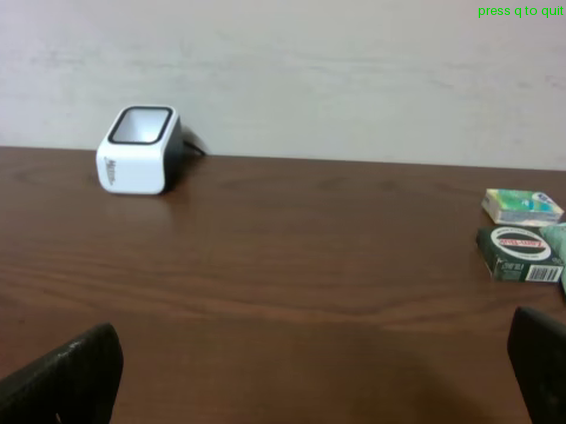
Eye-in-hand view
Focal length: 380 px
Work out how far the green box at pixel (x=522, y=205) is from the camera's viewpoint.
43.4 centimeters
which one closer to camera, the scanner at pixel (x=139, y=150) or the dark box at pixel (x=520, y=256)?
the dark box
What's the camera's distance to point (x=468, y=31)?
50.5 centimeters
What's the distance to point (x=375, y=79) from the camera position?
54.9 centimeters
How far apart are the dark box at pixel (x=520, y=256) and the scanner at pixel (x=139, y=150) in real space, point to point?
45.0 centimeters
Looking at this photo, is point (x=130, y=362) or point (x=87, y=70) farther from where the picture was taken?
point (x=87, y=70)
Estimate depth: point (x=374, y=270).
38.2 centimeters
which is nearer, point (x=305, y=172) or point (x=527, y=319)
point (x=527, y=319)
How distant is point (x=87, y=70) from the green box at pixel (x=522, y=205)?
63.3 centimeters
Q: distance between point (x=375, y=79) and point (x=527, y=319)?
52.0 centimeters
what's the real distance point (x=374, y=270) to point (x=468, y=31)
36.8 centimeters
